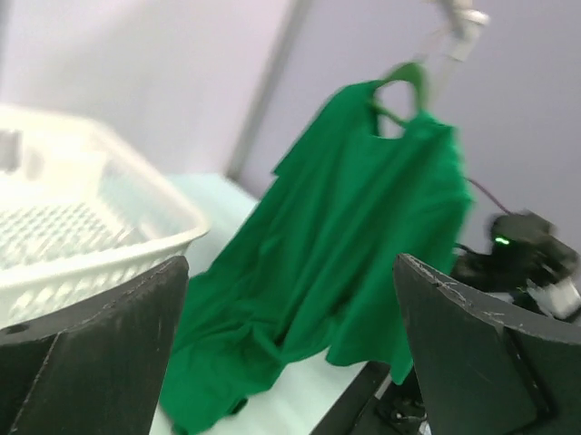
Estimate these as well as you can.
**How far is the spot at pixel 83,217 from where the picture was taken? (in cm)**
64.7 cm

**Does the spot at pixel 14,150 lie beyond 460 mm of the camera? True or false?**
true

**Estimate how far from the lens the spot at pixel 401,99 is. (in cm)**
84.8 cm

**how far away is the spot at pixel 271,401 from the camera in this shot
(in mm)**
497 mm

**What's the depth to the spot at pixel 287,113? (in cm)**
105.8 cm

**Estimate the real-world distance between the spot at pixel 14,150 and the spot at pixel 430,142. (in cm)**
69.5 cm

